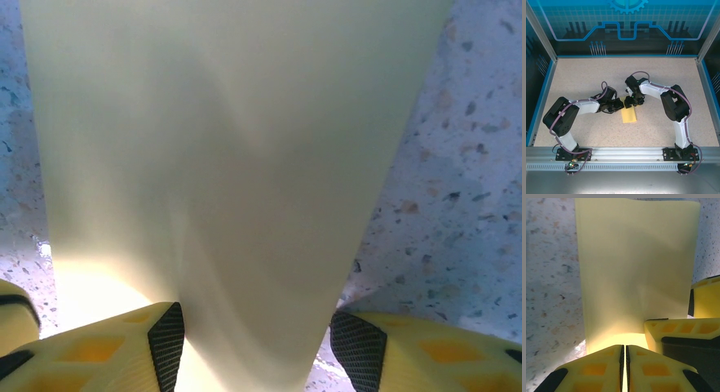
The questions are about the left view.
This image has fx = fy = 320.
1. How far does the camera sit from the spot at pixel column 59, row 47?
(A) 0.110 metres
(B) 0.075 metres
(B) 0.075 metres
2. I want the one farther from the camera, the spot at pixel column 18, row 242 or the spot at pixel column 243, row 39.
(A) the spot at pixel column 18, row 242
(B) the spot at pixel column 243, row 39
(A) the spot at pixel column 18, row 242
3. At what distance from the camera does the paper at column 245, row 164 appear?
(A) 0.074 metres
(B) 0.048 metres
(A) 0.074 metres
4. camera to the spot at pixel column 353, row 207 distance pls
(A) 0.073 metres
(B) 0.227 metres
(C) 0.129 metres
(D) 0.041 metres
(A) 0.073 metres
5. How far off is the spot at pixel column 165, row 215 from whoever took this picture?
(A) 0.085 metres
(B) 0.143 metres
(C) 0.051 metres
(A) 0.085 metres
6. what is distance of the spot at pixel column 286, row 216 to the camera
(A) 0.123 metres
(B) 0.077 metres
(B) 0.077 metres
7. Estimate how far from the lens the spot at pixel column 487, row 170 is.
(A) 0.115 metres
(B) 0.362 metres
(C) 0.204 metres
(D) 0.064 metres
(D) 0.064 metres
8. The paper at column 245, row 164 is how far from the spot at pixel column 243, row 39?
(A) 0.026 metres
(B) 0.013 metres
(A) 0.026 metres
